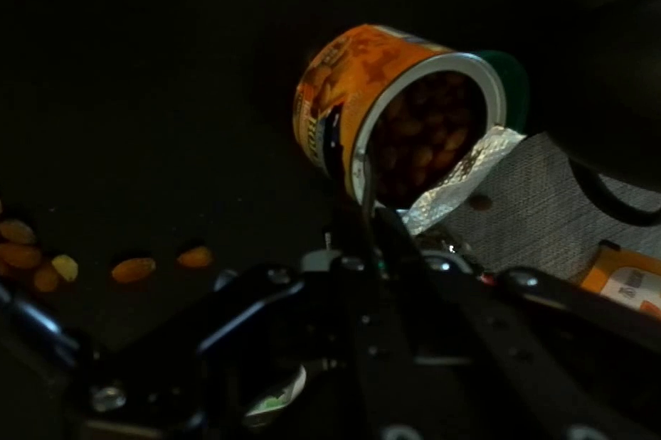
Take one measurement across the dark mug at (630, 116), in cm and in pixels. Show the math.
Physical size ≈ 13.7 cm
Opposite edges: (630, 0), (630, 223)
Size in the image = 223 - 0 = 223 px
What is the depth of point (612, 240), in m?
0.47
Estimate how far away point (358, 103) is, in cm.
18.6
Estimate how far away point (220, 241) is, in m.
0.29
